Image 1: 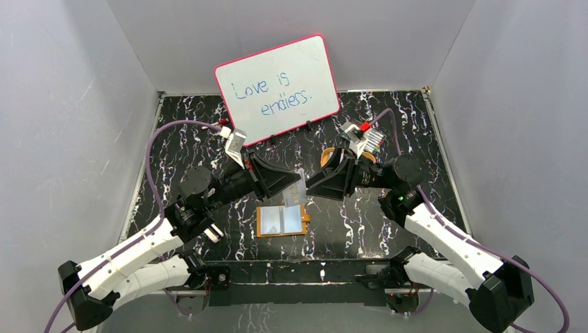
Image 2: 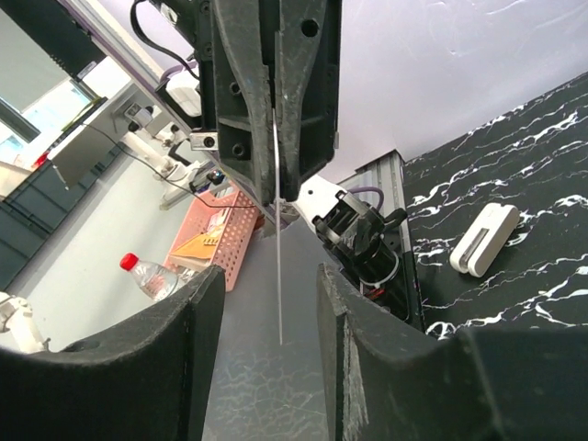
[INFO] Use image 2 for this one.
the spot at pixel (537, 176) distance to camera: 544mm.
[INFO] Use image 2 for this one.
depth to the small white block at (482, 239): 492mm.
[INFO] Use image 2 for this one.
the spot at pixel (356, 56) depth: 696mm.
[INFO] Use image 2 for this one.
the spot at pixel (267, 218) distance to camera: 955mm.
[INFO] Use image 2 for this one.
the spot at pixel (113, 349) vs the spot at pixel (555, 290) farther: The spot at pixel (555, 290).
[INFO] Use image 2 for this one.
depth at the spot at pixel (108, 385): 50mm.
